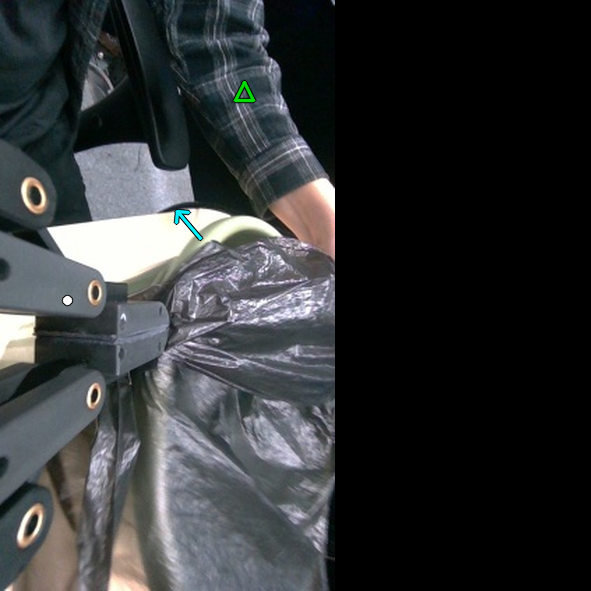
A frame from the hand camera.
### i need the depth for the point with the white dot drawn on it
6.4 centimeters

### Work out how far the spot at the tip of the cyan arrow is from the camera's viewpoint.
44.4 centimeters

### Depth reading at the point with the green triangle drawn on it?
32.2 centimeters

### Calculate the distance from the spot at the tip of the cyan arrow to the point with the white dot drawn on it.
40.2 centimeters

